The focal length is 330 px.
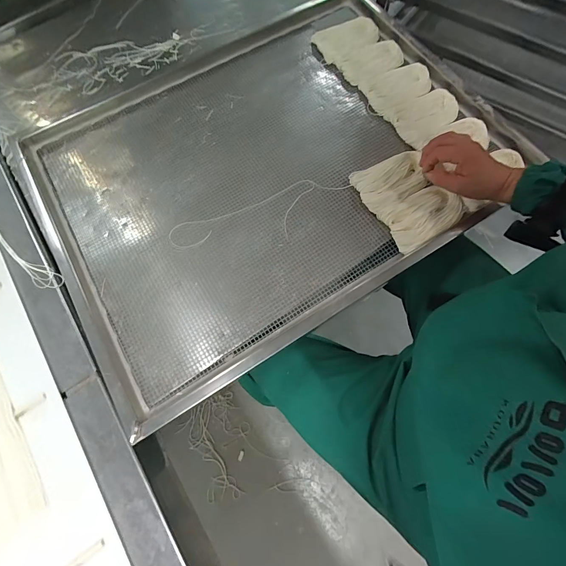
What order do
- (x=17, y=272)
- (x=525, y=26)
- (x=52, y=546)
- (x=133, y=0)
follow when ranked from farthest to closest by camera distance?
(x=525, y=26) > (x=133, y=0) > (x=17, y=272) > (x=52, y=546)

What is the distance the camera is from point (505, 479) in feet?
0.664

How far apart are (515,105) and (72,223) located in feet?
5.286

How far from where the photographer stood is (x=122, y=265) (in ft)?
1.793

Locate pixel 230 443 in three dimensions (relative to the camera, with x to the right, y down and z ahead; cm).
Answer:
(-17.1, 51.1, 108.3)

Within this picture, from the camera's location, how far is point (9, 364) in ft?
1.567

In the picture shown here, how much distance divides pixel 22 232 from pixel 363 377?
0.611 m

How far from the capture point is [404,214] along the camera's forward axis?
0.558 m

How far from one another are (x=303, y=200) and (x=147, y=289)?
0.308 metres

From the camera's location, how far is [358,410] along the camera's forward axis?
1.572 ft

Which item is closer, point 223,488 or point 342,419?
point 342,419

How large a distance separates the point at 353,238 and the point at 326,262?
65 mm

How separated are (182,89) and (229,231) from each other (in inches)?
13.76

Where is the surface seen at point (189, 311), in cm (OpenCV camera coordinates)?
(-15.1, 4.4, 52.7)

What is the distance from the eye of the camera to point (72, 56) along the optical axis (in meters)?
0.666

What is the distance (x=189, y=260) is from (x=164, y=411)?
23.1 cm

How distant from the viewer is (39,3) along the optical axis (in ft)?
2.496

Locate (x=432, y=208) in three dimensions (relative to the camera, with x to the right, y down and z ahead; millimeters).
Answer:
(255, -129, 561)

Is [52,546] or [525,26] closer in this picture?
[52,546]

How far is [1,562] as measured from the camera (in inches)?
16.17

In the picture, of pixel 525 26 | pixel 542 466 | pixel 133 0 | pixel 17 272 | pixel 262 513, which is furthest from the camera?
pixel 525 26

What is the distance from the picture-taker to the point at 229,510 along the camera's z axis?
1.018 m
